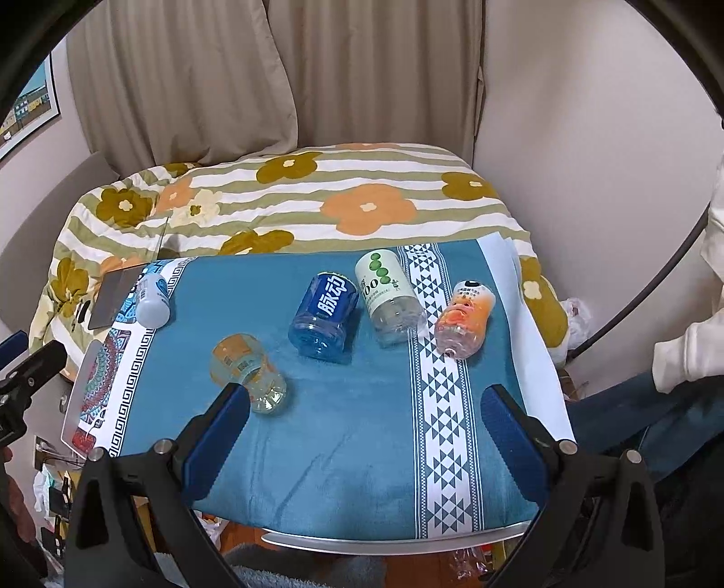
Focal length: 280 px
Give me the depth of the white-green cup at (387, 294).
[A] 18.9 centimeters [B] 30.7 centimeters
B
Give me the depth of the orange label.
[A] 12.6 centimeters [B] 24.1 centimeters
B
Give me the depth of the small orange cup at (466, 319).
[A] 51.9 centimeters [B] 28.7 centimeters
B
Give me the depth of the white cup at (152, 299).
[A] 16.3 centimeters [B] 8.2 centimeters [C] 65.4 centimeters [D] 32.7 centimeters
D
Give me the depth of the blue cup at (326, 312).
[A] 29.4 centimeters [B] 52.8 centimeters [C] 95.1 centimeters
A
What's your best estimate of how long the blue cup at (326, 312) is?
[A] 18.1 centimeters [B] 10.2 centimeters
B
